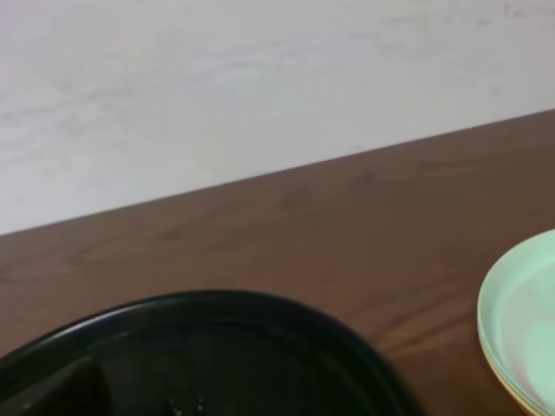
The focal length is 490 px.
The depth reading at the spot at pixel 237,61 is 55.9 cm.
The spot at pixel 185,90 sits 57.2 cm from the camera.
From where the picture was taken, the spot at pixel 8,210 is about 63.2 cm away.
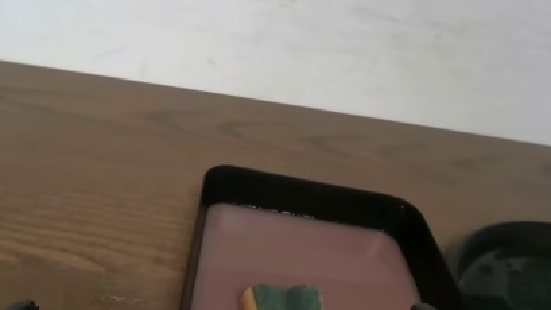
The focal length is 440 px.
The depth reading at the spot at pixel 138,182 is 39.5 cm.
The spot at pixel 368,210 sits 39.9 cm from the camera.
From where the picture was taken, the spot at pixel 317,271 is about 34.4 cm away.
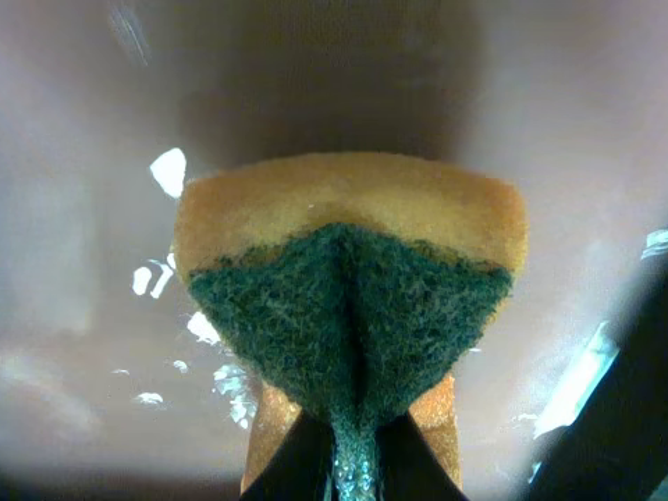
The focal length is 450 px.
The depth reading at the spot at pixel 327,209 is 6.5 cm.
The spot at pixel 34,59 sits 8.5 cm from the camera.
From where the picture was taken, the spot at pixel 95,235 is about 10.3 cm away.
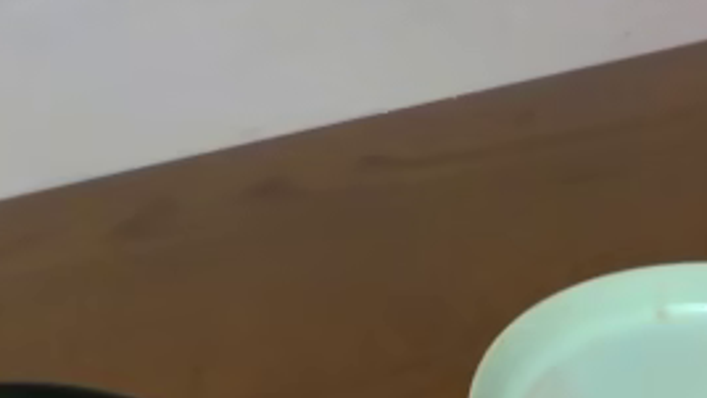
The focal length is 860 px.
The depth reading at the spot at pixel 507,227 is 48.0 cm.
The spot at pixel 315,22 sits 59.7 cm from the camera.
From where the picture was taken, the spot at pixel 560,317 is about 35.0 cm away.
